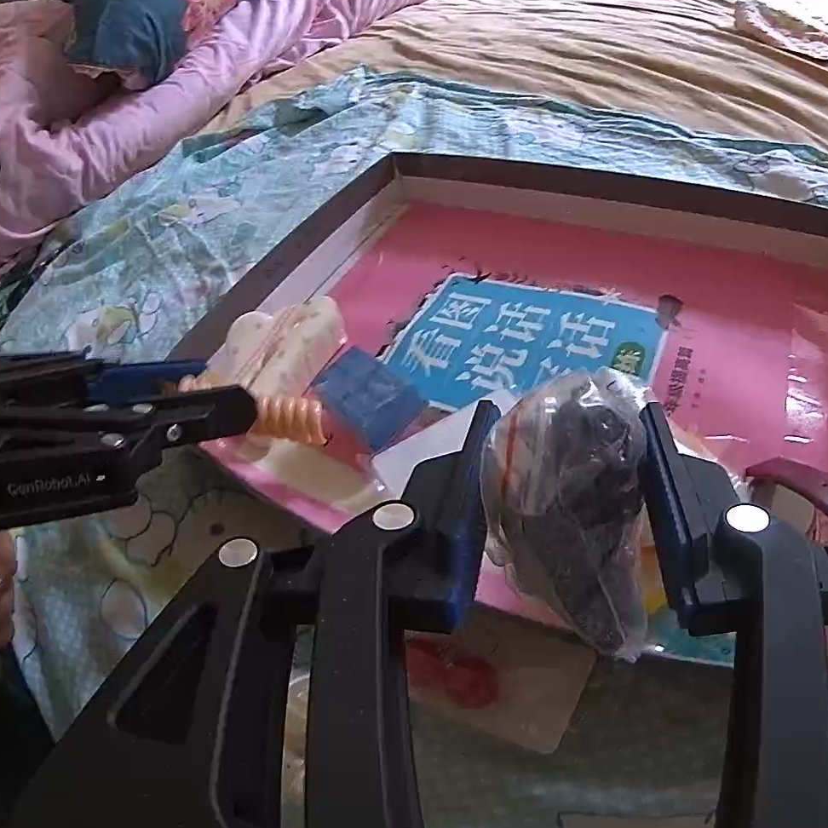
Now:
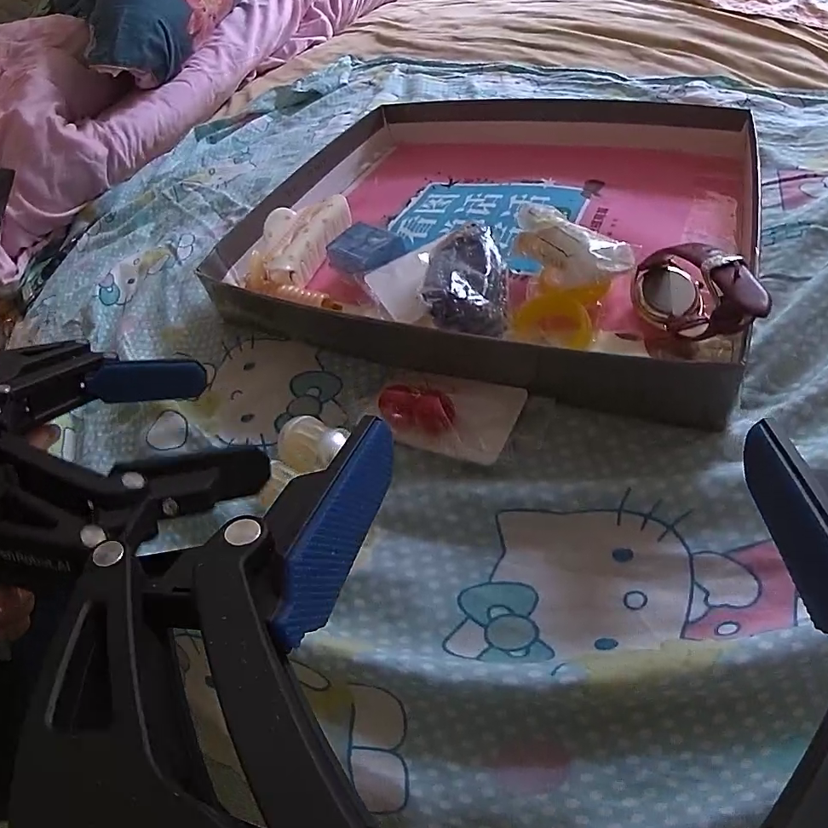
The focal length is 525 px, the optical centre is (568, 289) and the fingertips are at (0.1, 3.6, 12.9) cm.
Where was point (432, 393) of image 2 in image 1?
[468, 662]
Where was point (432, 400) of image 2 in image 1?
[468, 673]
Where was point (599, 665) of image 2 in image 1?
out of view
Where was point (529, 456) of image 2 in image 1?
[596, 737]
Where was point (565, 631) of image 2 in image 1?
out of view
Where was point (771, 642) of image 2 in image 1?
out of view
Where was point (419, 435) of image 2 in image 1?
[452, 705]
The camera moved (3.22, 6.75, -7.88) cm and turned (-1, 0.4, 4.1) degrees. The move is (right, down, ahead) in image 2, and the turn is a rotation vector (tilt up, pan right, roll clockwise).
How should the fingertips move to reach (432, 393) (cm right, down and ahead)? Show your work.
Same point in image 1: (468, 662)
Lens distortion: too large to triangulate
Estimated depth ≈ 20.3 cm
Right of the camera ≈ -5.5 cm
Down from the camera ≈ 4.1 cm
From the fingertips = (right, down, depth) − fingertips = (-5.5, 4.1, 20.3) − (0.1, 3.6, 12.9) = (-5.6, 0.5, 7.4) cm
Between the fingers? no
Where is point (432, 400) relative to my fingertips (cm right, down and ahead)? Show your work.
Same point in image 1: (468, 673)
Lens distortion: too large to triangulate
Estimated depth ≈ 20.0 cm
Right of the camera ≈ -5.4 cm
Down from the camera ≈ 4.4 cm
From the fingertips = (right, down, depth) − fingertips = (-5.4, 4.4, 20.0) − (0.1, 3.6, 12.9) = (-5.5, 0.8, 7.1) cm
Between the fingers? no
